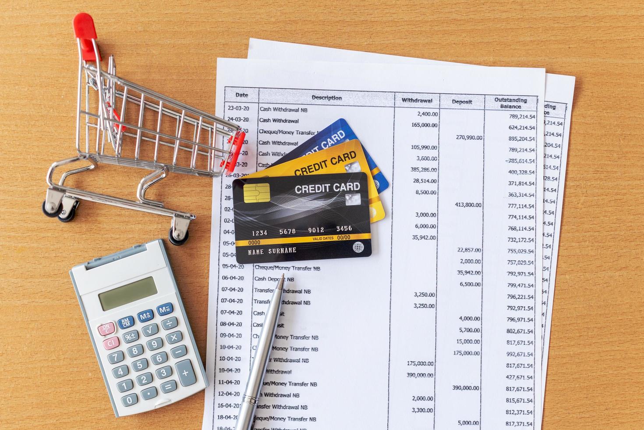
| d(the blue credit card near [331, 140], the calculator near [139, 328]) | 17.2 centimeters |
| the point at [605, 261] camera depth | 36.5 centimeters |
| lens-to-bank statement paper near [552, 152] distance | 36.5 centimeters |
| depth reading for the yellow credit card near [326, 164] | 35.6 centimeters |
